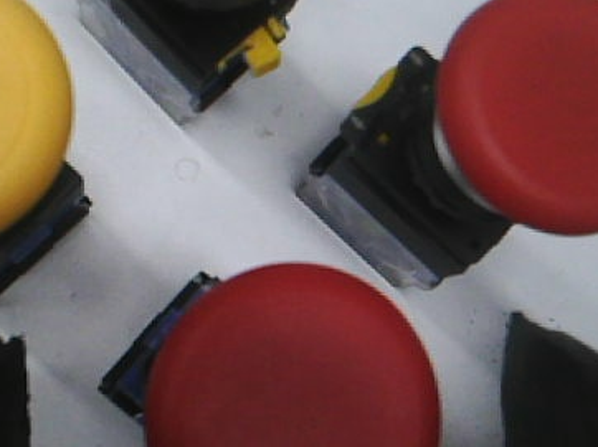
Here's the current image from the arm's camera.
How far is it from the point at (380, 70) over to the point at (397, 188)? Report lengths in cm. 5.7
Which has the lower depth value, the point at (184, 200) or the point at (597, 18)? point at (597, 18)
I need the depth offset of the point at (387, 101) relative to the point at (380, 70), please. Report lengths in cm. -4.5
